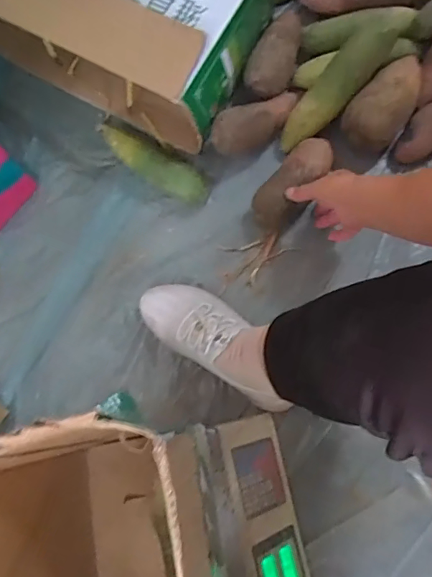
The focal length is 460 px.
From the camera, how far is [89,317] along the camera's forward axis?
25.45 inches

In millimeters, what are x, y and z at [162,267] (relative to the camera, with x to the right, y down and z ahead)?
(-77, -30, 659)

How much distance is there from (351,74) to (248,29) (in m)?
0.17

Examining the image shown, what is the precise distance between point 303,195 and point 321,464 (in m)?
0.35

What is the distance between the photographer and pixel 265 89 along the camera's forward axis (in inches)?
27.09

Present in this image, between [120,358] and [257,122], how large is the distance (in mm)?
384

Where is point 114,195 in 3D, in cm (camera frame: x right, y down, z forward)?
(-15.1, -13.9, 68.5)

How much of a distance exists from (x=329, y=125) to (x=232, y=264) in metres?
0.24

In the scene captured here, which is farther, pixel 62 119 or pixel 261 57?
pixel 62 119

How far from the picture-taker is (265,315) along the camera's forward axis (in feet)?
2.09

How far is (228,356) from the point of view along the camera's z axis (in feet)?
1.73

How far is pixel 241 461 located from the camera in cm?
54.0

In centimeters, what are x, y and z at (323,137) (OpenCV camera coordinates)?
(15.8, -22.2, 67.3)

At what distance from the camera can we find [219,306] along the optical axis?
606 mm

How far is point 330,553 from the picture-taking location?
57.3 centimetres

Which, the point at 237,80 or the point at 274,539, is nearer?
the point at 274,539

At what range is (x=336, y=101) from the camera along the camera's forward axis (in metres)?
0.64

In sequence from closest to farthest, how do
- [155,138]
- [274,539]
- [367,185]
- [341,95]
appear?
[367,185] < [274,539] < [341,95] < [155,138]

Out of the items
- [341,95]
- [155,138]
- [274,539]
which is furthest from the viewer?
[155,138]

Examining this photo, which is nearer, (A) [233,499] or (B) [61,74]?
(A) [233,499]

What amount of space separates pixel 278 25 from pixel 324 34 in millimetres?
71

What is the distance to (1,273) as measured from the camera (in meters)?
0.67

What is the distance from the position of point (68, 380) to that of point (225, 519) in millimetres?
282
